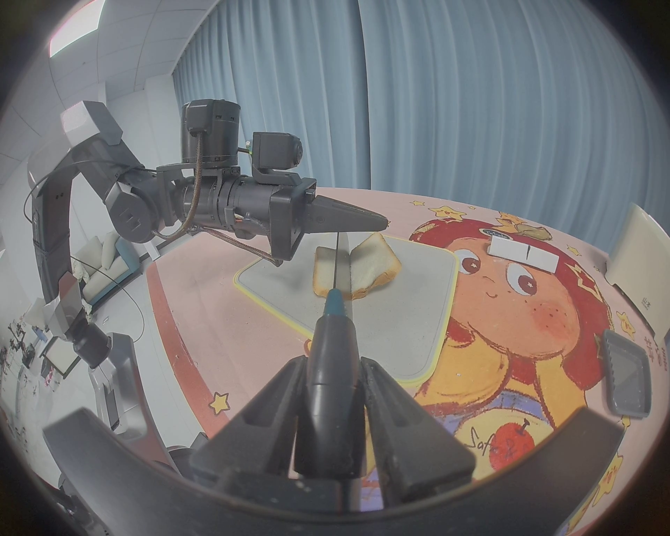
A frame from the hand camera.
1. Locate the knife and estimate the distance from the camera (metres).
x=334, y=328, 0.081 m
2. Give me the range from the camera to the bread located at x=360, y=269.
roughly 0.193 m
